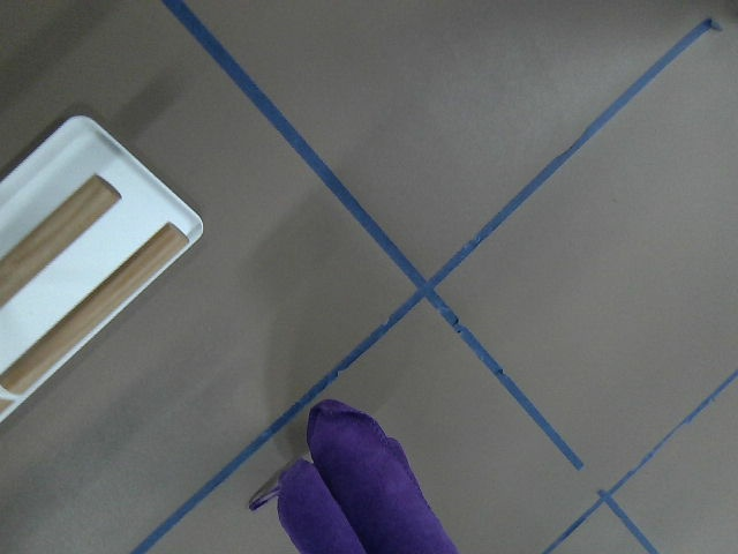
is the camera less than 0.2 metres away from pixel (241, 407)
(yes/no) No
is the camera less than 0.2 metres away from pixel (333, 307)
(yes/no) No
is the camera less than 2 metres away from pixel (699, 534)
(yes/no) Yes
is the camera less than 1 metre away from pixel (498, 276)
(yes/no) Yes
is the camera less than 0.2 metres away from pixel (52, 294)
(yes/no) No
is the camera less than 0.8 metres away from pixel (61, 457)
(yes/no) Yes
